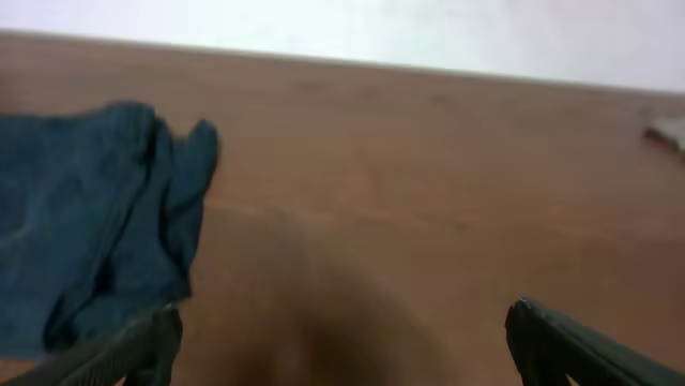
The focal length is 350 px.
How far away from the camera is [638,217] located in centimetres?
35.7

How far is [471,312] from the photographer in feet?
0.857

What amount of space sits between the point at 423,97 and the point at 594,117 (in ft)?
0.840

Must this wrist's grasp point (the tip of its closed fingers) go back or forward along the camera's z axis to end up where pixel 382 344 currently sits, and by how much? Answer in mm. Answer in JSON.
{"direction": "forward", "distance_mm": 143}

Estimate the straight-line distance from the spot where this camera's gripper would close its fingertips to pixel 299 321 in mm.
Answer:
162

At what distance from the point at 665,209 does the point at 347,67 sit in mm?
443

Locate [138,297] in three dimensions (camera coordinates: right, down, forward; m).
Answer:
(-0.134, 0.067, 0.223)

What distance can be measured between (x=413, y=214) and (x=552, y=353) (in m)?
0.257

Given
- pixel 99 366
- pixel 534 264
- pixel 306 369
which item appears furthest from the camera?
pixel 534 264

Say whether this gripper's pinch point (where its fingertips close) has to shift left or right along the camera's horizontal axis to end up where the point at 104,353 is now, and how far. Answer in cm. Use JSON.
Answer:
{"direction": "left", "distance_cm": 4.7}

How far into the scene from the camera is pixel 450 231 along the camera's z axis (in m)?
0.319

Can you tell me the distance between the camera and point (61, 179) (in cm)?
26.2

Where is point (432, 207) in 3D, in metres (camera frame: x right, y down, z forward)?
(0.085, 0.013, 0.339)

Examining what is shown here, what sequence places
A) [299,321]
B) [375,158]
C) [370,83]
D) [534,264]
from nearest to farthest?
[299,321], [534,264], [375,158], [370,83]

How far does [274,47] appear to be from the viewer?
545mm

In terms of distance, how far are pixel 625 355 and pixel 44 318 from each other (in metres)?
0.250

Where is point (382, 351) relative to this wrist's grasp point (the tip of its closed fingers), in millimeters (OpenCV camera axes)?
(26, 73, 139)

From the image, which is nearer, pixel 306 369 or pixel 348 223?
pixel 306 369

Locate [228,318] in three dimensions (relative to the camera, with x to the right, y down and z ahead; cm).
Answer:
(-8.1, 8.7, 24.0)

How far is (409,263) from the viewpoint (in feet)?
0.949

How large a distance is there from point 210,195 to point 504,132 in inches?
14.49

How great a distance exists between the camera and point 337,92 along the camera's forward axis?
48.8cm

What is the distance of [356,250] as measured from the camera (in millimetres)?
293

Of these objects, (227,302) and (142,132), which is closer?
(227,302)

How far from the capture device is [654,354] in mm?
251

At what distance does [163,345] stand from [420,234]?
252 millimetres
